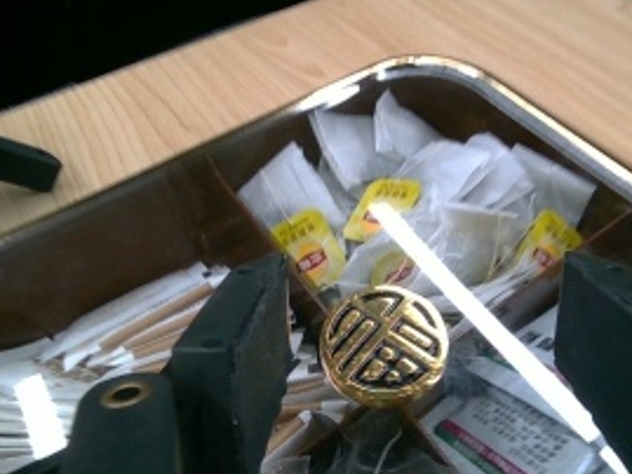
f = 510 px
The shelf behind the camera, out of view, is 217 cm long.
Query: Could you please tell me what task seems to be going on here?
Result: The gripper seems to be reaching for the round knob on the lid of a divided box.
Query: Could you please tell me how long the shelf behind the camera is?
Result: 217 cm
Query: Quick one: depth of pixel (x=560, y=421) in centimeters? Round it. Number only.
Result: 15
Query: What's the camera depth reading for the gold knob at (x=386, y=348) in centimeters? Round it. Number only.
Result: 13
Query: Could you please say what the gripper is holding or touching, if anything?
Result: The gripper's jaws are open around a round metallic knob, but it doesn't clearly appear to be gripping anything.
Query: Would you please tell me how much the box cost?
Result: The photo can't show that.
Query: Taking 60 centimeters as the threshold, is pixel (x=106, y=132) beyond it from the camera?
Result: No.
